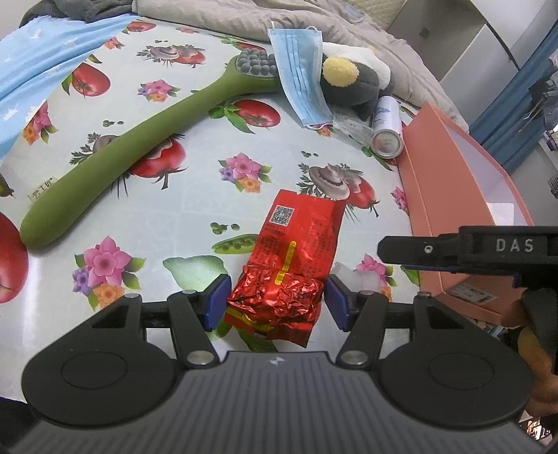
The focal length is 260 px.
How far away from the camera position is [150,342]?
0.14 m

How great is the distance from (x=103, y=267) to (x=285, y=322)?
0.463 feet

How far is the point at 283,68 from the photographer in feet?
1.18

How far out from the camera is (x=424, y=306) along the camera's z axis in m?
0.08

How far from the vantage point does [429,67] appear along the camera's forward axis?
1.63m

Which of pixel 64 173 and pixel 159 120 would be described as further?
pixel 159 120

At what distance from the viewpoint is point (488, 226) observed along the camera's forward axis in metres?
0.11

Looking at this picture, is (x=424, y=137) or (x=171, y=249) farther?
(x=424, y=137)

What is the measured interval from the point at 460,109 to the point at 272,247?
249.3cm

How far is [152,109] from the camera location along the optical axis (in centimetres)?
27.7

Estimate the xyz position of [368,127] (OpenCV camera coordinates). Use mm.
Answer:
(153, -155, 405)

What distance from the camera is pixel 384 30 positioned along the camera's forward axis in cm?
153.9

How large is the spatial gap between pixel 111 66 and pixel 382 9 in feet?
6.72

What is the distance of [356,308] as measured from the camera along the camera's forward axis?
98 millimetres

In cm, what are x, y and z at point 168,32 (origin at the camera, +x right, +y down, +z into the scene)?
(-22.3, -38.1, 39.5)

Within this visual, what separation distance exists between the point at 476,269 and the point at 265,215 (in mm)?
190

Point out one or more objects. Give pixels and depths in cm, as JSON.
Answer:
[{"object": "long green massager", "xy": [140, 154], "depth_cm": 22.0}, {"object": "red foil packet", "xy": [296, 251], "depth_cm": 15.4}, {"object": "blue face mask", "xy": [300, 94], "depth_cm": 38.8}, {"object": "yellow pompom", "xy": [352, 80], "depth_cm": 35.6}, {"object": "spray can", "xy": [387, 129], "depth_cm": 38.5}]

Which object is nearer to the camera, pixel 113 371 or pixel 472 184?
pixel 113 371
